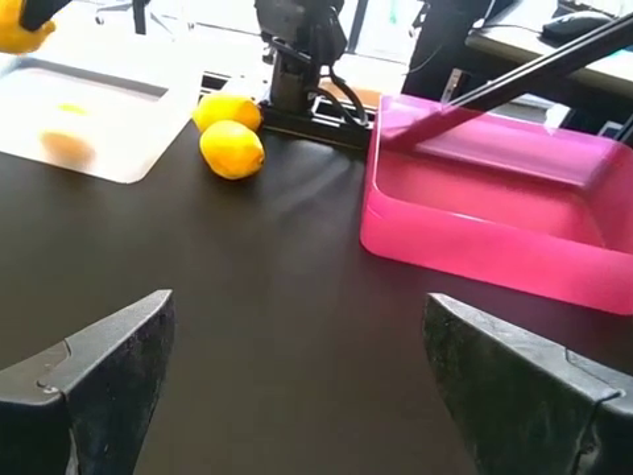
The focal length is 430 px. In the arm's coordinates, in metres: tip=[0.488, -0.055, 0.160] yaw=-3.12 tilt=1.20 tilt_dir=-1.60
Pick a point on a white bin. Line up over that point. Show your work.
White bin: at (67, 143)
Going straight down, the gripper lands: below the image
Error right in the image ≈ -0.168 m
Error up in the image ≈ 0.275 m
Image right, in the arm's axes = (cos(yaw), sin(yaw)) = (cos(-3.12), sin(-3.12)) = (-1.000, -0.022)
Image up, in the arm's axes = (-sin(yaw), cos(yaw)) = (0.022, -1.000)
Move = error right × image right + error up × image up = -0.168 × (-1.000, -0.022) + 0.275 × (0.022, -1.000) = (0.174, -0.271) m
Target = tip + move = (0.488, -0.055) + (0.174, -0.271) = (0.662, -0.326) m
Distance to move = √(0.174² + (-0.271)²) = 0.322 m
Lined up to begin with (within 0.02 m)? 0.322 ≥ 0.02, so no
